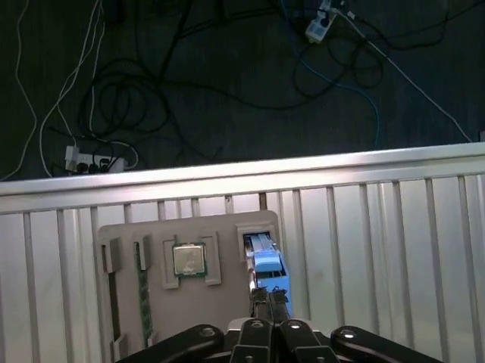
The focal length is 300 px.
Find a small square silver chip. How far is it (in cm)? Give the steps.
Position in the image: (188, 259)
Edge pixels: (189, 243), (189, 275)
Size in pixels = 275 - 243 = 32 px
Real size: about 3.5 cm
Distance from the camera = focal length * real size / size in pixels = 300 * 3.5 / 32 = 32.8 cm
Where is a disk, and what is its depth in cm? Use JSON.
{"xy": [264, 253], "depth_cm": 20.0}
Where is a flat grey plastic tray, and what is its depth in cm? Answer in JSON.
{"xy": [220, 318], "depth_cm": 33.9}
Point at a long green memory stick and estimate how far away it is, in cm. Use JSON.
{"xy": [142, 295], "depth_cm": 31.9}
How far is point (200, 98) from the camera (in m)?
1.157
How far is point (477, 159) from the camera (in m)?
0.352
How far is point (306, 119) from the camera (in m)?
1.163
